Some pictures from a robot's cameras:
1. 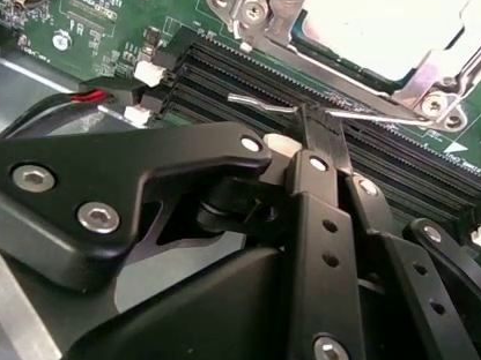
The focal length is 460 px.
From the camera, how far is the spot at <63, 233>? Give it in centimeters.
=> The camera is separated from the spot at <63, 233> by 7.1 centimeters.
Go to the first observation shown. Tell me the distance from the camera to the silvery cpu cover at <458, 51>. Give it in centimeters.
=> From the lens, the silvery cpu cover at <458, 51> is about 13.8 centimeters away.
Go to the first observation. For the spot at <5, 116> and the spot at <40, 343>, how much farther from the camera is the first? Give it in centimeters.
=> From the viewpoint, the spot at <5, 116> is farther than the spot at <40, 343> by approximately 11.0 centimeters.
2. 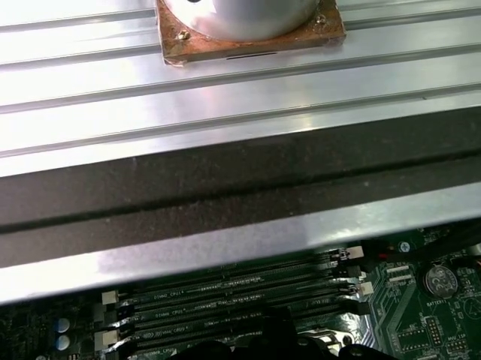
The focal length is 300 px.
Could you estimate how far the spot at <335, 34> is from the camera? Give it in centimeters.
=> The camera is separated from the spot at <335, 34> by 25.3 centimeters.
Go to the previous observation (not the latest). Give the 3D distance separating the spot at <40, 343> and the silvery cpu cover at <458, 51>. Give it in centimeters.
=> distance from the spot at <40, 343> to the silvery cpu cover at <458, 51> is roughly 13.6 centimeters
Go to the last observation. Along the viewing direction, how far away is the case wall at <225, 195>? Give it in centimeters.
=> The case wall at <225, 195> lies at roughly 4.6 centimeters from the camera.
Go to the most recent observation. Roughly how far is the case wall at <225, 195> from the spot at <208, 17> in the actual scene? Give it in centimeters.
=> Straight-line distance, the case wall at <225, 195> to the spot at <208, 17>: 23.3 centimeters.
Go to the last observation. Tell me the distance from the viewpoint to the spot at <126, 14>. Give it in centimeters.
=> By my estimate, the spot at <126, 14> is 26.5 centimeters from the camera.
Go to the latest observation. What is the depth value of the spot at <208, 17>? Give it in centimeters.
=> The image puts the spot at <208, 17> at a depth of 23.5 centimeters.
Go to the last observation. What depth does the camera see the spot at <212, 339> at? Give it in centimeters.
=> The distance between the camera and the spot at <212, 339> comes out to 17.4 centimeters.
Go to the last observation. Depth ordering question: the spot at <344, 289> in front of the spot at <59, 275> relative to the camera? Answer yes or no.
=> no
